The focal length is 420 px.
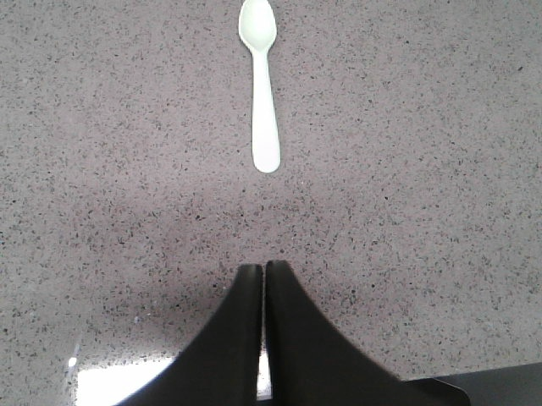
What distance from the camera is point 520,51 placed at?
38.9 cm

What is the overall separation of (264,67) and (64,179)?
17.7cm

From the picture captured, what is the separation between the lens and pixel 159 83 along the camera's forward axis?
1.118ft

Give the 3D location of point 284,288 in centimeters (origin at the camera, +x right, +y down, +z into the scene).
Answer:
(0.5, 2.4, 9.9)

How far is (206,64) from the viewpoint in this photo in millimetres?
350

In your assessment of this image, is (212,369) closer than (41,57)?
Yes

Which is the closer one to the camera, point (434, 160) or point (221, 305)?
point (221, 305)

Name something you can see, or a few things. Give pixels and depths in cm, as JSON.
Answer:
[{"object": "spoon", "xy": [263, 94], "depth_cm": 33.7}]

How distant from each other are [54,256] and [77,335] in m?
0.056

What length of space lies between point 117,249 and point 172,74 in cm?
14.7

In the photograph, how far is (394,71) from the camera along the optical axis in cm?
36.8

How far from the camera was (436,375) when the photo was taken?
0.980 ft

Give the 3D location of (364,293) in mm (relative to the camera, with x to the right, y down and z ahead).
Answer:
(75, 80, 309)

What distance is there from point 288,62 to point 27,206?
23.3 centimetres

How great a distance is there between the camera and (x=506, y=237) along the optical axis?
333 mm

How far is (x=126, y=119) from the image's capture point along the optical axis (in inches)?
12.95

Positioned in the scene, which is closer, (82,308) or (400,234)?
(82,308)

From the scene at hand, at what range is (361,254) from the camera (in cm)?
31.7
